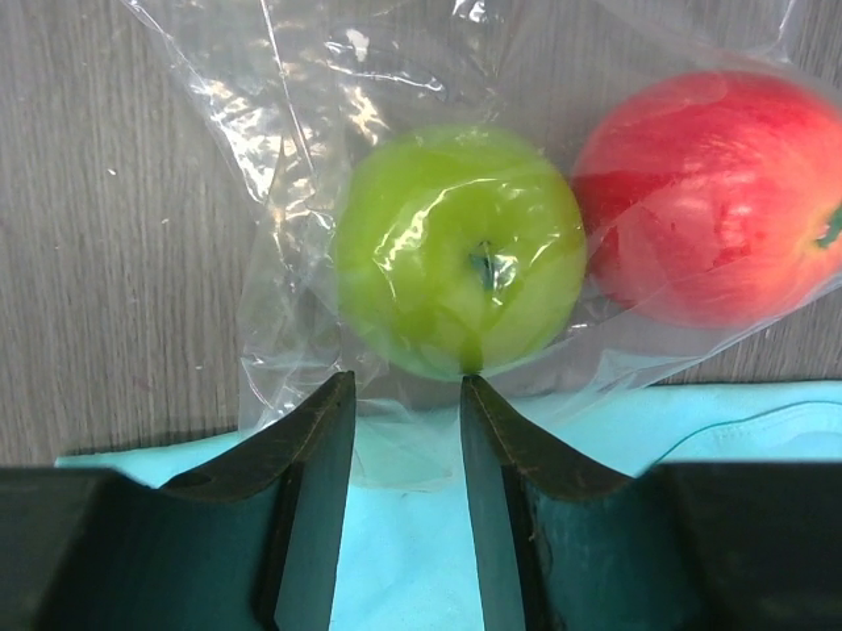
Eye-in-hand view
Which horizontal direction in the camera image points from the green apple located at (459, 251) toward the red apple located at (712, 197): right or left?
A: left
B: right
=> B
Seen from the camera, does reaching the red apple located at (712, 197) from its right put the hand between the green apple located at (459, 251) and the red apple located at (712, 197)?
A: yes
B: no
=> B
